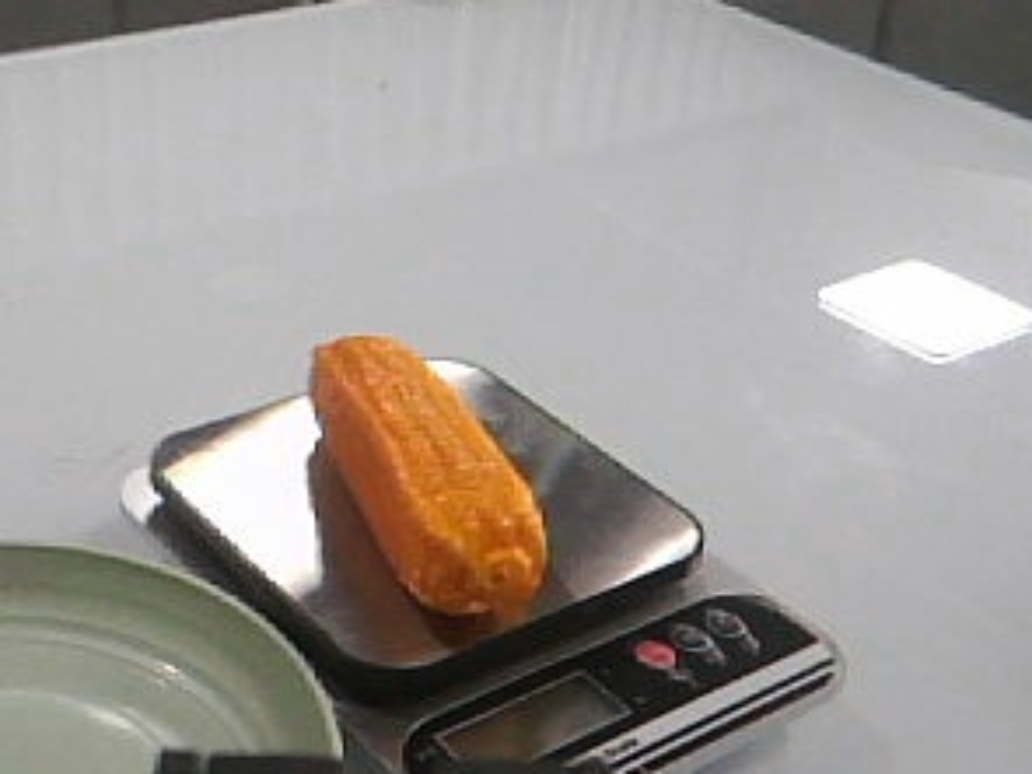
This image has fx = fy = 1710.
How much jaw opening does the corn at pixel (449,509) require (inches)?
1.7 inches
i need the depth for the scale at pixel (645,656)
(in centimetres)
50.4 centimetres
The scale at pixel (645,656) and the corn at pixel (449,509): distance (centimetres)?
7.9 centimetres
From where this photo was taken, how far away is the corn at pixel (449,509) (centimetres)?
47.4 centimetres
